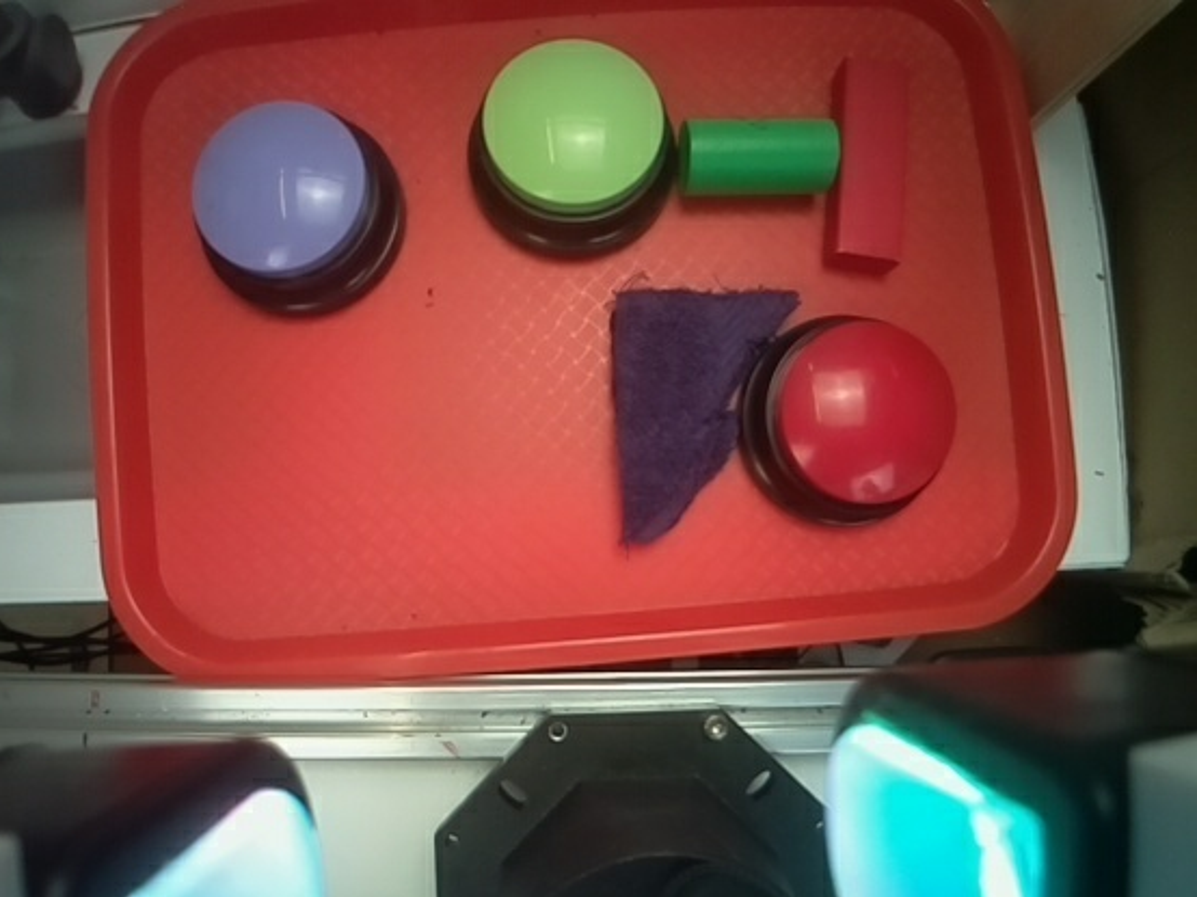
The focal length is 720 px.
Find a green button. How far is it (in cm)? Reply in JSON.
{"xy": [571, 130], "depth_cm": 27.6}
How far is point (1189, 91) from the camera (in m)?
0.267
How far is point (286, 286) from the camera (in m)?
0.292
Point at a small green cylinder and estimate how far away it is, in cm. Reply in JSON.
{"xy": [759, 156], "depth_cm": 28.6}
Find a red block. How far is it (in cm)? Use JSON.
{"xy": [869, 130], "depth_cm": 29.6}
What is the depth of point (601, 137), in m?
0.276
